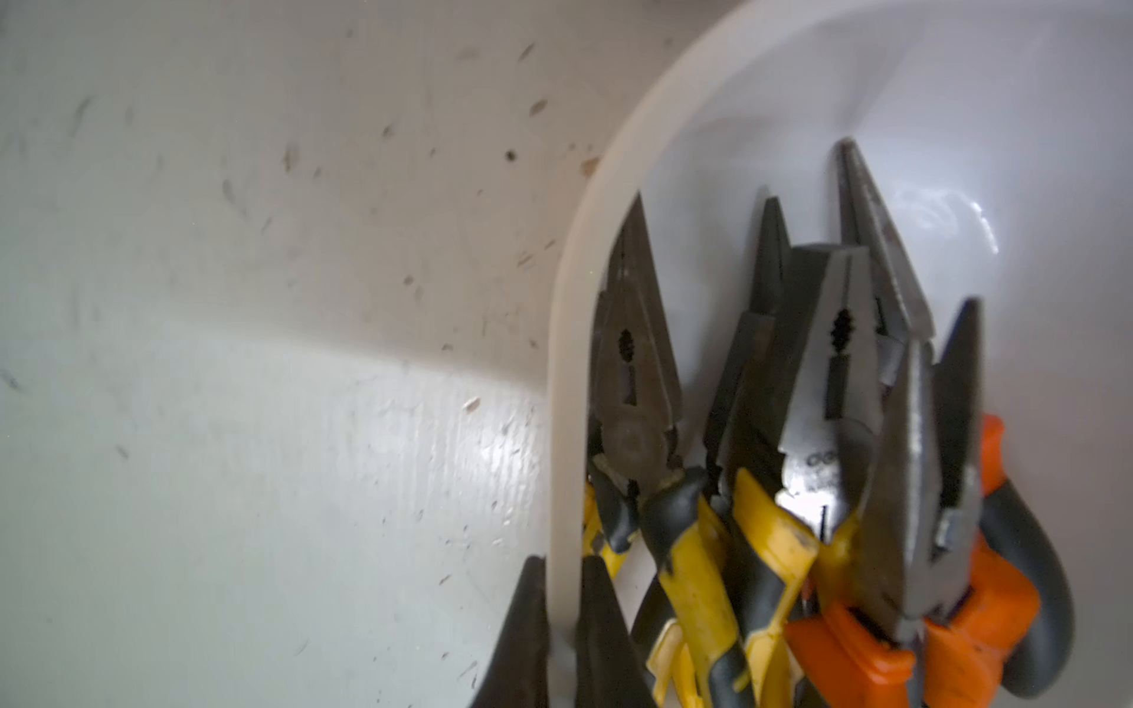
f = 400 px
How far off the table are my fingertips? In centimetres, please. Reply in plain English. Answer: The tool tip's height over the table is 4.5 centimetres.
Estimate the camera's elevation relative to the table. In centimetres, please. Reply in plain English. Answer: The camera is 11.8 centimetres above the table.
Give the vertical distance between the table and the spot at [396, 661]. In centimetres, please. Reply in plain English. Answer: Relative to the table, the height of the spot at [396, 661] is 0.0 centimetres.
